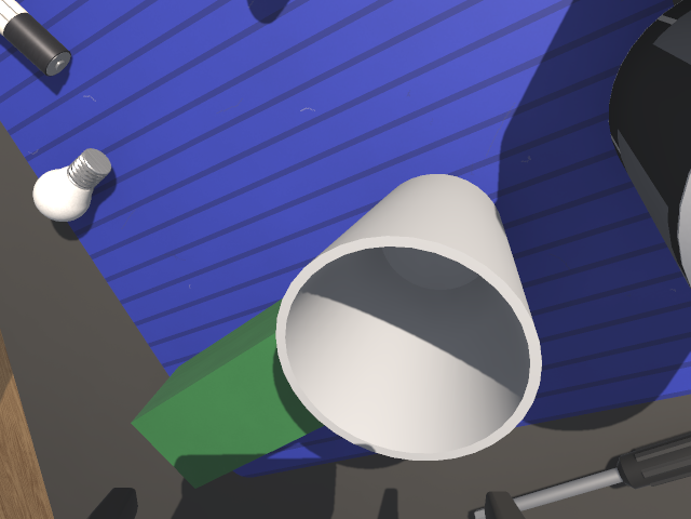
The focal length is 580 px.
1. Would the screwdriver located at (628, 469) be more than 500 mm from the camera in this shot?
no
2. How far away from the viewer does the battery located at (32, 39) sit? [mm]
about 239 mm
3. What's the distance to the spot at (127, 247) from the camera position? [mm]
about 290 mm
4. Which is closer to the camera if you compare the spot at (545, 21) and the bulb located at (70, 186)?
the spot at (545, 21)
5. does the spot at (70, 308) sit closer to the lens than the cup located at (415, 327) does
no
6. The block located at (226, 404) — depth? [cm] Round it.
about 26 cm
